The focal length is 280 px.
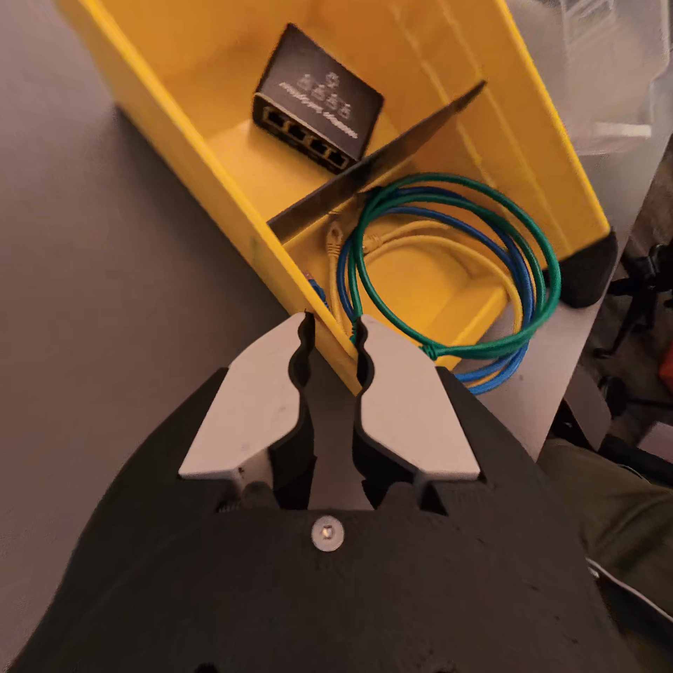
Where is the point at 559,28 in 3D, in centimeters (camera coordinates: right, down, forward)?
(16.7, -23.0, 21.1)

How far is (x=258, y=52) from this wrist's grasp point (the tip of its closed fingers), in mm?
219

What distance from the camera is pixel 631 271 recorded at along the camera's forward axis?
141.4cm

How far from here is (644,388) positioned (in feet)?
5.619

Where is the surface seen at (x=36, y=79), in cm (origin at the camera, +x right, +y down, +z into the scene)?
(-17.7, -15.2, 16.7)

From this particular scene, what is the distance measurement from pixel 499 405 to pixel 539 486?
0.895 feet

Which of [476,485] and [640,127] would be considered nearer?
[476,485]

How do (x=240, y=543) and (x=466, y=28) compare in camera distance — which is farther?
(x=466, y=28)

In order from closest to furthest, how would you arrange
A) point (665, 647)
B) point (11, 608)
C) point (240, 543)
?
1. point (240, 543)
2. point (11, 608)
3. point (665, 647)

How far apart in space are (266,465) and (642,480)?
0.576 meters

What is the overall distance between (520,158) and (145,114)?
23.5cm

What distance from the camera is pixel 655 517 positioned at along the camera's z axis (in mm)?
339

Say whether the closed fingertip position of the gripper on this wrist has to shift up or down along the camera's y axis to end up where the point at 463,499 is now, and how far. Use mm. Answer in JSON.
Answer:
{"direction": "down", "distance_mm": 43}

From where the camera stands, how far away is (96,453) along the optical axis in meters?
0.171

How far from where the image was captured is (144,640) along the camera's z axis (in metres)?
0.039

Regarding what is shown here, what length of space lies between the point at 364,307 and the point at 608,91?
231 mm

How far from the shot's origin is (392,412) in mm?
78

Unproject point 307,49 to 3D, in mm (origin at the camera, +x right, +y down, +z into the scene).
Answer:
(-20, -200, 196)

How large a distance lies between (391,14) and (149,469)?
29.6cm

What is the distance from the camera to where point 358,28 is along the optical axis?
21.2 centimetres

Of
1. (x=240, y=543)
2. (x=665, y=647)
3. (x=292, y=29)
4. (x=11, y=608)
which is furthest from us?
(x=665, y=647)

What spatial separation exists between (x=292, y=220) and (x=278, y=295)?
0.150 ft

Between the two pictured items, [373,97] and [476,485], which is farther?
[373,97]

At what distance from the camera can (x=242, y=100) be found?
205 mm

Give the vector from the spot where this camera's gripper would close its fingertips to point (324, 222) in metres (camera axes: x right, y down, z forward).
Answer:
(-0.009, -0.080, 0.077)

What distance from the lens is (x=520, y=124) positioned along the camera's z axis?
190 millimetres

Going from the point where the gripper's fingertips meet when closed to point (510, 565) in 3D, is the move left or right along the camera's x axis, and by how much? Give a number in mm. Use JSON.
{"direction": "right", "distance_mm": 29}
